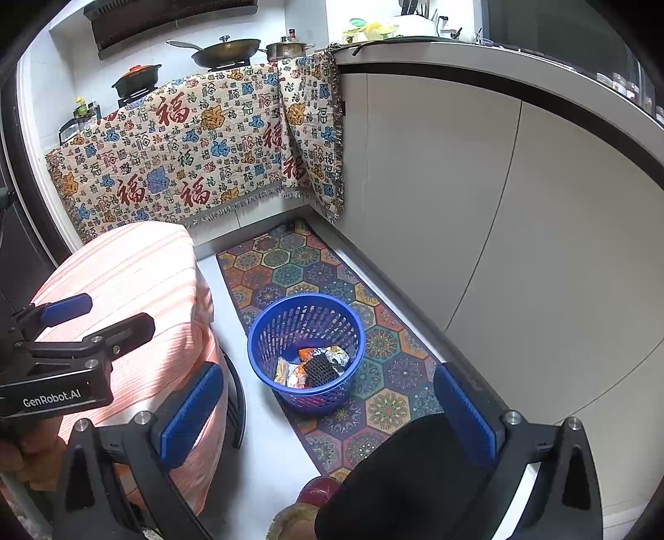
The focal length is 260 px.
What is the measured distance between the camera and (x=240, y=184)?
0.953 metres

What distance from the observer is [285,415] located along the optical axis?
25.24 inches

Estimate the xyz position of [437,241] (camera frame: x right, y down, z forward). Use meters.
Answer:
(0.267, -0.107, 0.572)

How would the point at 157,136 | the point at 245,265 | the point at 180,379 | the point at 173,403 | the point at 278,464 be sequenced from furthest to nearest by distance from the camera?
the point at 245,265, the point at 157,136, the point at 278,464, the point at 180,379, the point at 173,403

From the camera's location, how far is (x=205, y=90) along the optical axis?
0.620m

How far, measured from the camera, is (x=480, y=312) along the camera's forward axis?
520mm

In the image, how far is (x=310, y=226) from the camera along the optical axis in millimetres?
1249

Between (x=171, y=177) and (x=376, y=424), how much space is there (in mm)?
1067

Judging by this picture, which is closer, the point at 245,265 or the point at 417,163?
the point at 417,163

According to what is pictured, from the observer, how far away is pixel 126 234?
50.2 centimetres

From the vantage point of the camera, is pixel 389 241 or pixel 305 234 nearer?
pixel 389 241

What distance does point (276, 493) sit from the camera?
488 millimetres

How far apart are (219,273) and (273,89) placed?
31.67 inches

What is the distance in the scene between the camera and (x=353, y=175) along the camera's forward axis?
0.764 m

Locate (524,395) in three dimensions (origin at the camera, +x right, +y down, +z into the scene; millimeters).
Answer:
(481, 265, 441)

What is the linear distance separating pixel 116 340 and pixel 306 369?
0.549m

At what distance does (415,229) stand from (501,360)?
0.402m
